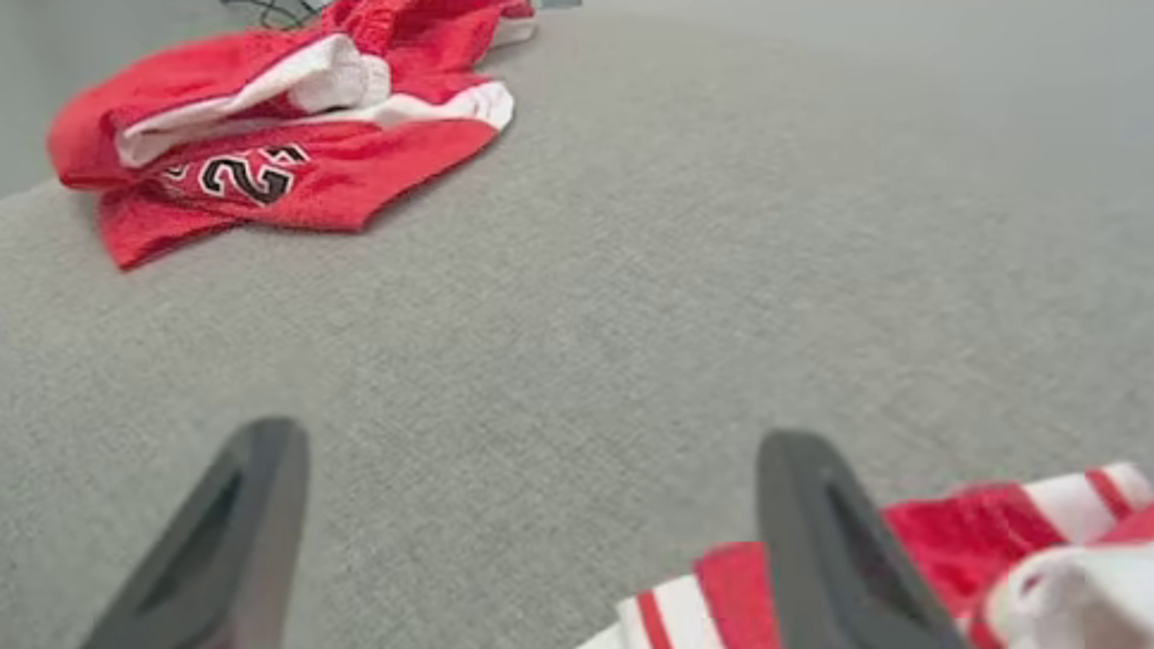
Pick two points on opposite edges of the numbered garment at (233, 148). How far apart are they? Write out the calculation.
True span ≈ 15.9 cm
Endpoints: (92, 191), (480, 74)
Apparent span = √((480 - 92)² + (191 - 74)²) = 405 px
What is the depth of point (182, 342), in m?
0.341
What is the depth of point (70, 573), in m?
0.269
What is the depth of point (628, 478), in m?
0.260
